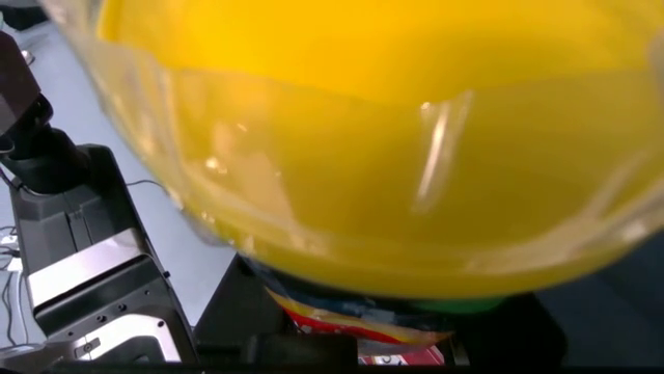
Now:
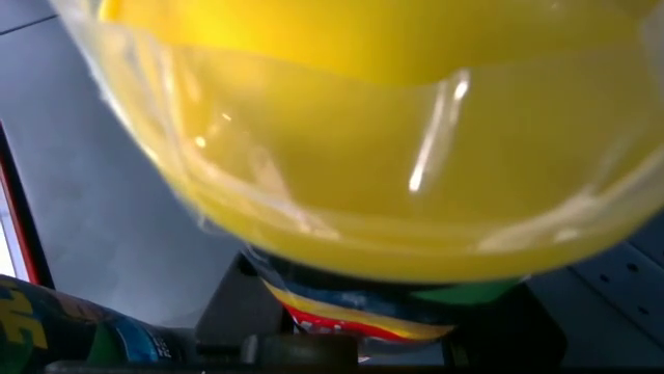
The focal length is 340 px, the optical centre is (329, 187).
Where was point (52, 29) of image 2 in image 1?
out of view
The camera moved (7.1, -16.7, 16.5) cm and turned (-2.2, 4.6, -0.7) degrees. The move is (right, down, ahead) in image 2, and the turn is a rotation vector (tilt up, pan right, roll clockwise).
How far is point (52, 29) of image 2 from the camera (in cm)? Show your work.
Same point in image 1: out of view, so can't triangulate
Depth by eye ≈ 37.0 cm
